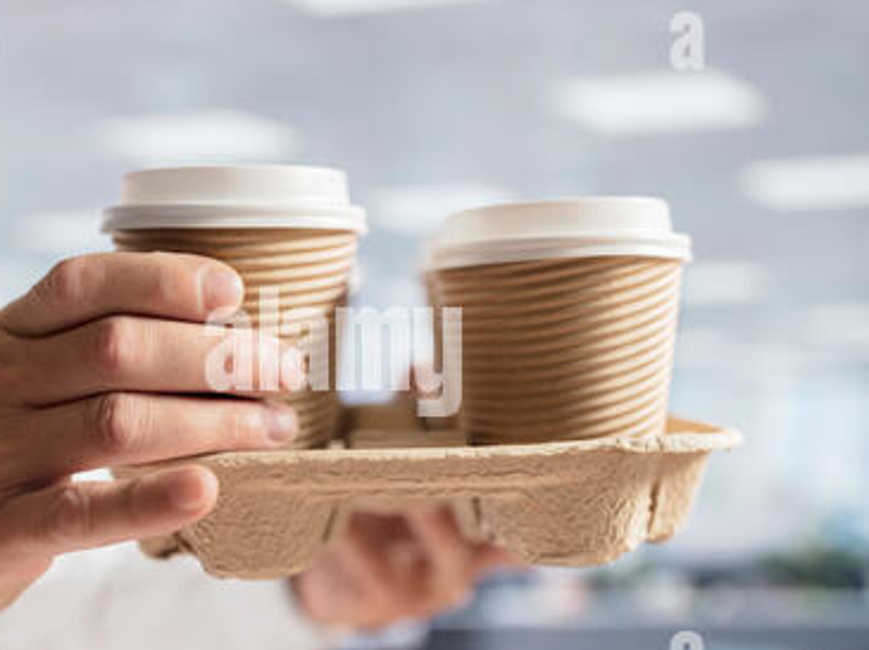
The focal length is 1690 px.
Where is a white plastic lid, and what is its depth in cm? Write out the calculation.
Location: (236, 198)
Endpoints: (103, 213), (360, 208)
Size in the image = sqrt((360 - 103)^2 + (213 - 208)^2) = 257 px
Physical size ≈ 8.9 cm
Depth = focal length * physical size / size in the image = 1690 * 8.9 / 257 = 58.5 cm
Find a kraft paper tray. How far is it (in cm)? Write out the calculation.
Location: (472, 479)
Endpoints: (124, 475), (739, 441)
Size in the image = sqrt((739 - 124)^2 + (475 - 441)^2) = 616 px
Physical size ≈ 21.7 cm
Depth = focal length * physical size / size in the image = 1690 * 21.7 / 616 = 59.5 cm
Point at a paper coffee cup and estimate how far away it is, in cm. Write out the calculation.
Location: (265, 253)
Endpoints: (179, 167), (339, 422)
Size in the image = sqrt((339 - 179)^2 + (422 - 167)^2) = 301 px
Physical size ≈ 10.4 cm
Depth = focal length * physical size / size in the image = 1690 * 10.4 / 301 = 58.4 cm
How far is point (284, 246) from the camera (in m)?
0.583
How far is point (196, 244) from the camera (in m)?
0.580
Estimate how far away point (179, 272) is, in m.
0.554
